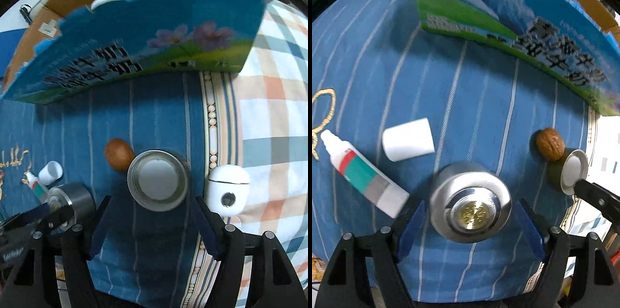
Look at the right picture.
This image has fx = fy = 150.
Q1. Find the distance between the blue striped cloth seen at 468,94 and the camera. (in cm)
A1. 14.2cm

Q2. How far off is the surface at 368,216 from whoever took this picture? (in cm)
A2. 13.7cm

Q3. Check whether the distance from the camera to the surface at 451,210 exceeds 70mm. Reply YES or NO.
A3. YES

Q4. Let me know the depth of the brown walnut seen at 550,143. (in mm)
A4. 144mm

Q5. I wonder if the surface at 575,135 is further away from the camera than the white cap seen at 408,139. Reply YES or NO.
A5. YES

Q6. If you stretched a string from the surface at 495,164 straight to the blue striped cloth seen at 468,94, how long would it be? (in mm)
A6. 79mm

